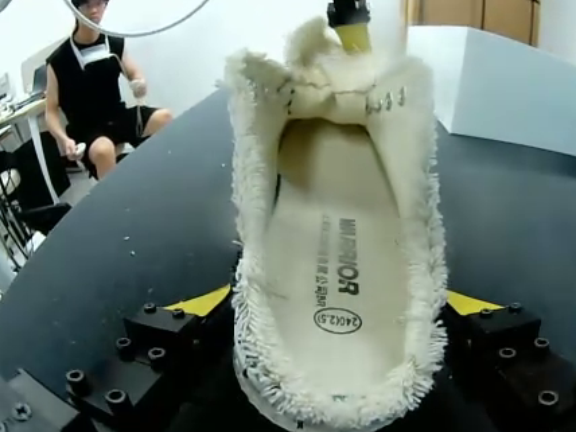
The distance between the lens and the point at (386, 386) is 64 millimetres.
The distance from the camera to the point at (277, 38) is 1311 millimetres.
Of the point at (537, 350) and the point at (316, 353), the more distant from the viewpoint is the point at (316, 353).
